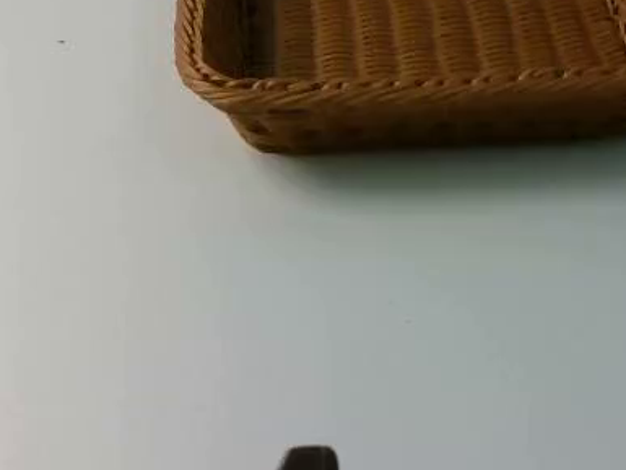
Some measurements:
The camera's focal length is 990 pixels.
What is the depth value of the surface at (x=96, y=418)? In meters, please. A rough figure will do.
I'd say 0.45m.
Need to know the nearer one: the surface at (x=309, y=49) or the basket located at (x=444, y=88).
Should be the basket located at (x=444, y=88).
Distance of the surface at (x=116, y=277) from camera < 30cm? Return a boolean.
False
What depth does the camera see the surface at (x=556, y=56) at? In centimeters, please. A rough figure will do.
I'd say 60cm.
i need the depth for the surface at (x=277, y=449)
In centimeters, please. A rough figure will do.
That's 44cm.
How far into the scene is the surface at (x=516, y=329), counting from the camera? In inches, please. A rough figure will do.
The depth is 19in.
